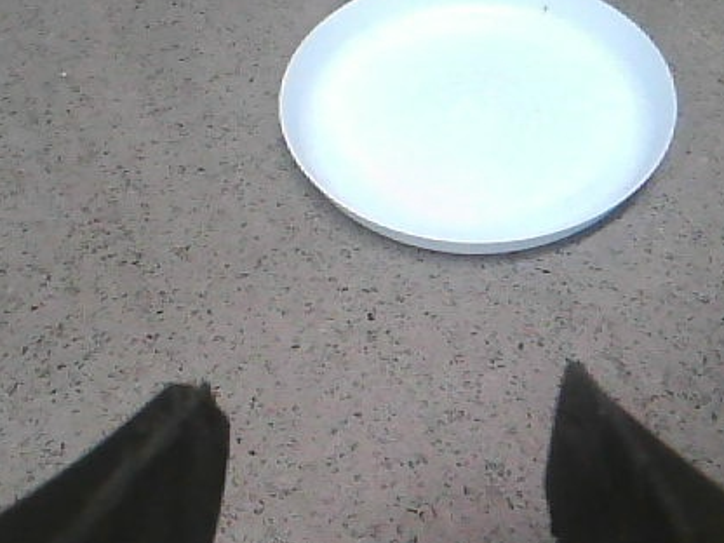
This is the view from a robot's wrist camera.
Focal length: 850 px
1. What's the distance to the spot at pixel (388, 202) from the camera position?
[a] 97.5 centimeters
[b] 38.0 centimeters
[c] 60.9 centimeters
b
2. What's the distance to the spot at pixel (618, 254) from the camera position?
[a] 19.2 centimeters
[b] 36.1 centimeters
b
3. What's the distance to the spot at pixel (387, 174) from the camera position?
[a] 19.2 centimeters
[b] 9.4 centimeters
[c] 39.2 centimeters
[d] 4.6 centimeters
c
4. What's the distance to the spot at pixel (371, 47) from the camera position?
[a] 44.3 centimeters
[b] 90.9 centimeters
a
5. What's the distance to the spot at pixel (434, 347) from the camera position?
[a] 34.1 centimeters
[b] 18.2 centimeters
a
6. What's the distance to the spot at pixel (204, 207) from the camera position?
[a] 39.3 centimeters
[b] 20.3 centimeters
a
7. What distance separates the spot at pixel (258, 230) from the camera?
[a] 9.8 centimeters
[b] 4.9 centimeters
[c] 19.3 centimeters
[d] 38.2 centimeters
d
